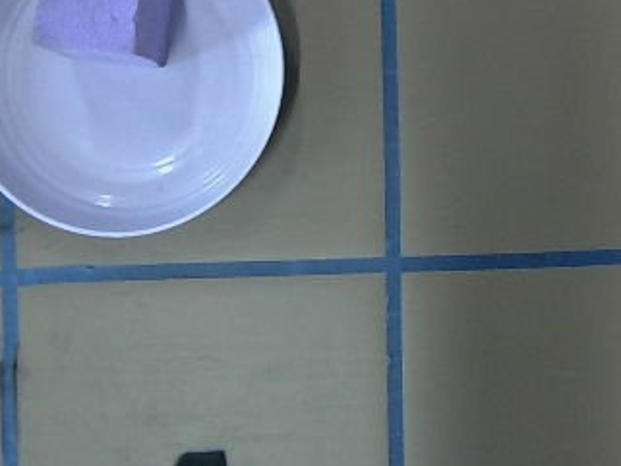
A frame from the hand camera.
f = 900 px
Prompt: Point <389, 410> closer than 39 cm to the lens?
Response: no

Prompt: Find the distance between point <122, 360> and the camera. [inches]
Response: 23.3 in

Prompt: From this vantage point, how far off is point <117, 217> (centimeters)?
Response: 57.0 cm

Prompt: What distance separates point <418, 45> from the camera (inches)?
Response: 21.8 in

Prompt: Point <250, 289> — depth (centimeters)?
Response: 57.9 cm

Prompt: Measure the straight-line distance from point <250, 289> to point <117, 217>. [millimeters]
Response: 93 mm

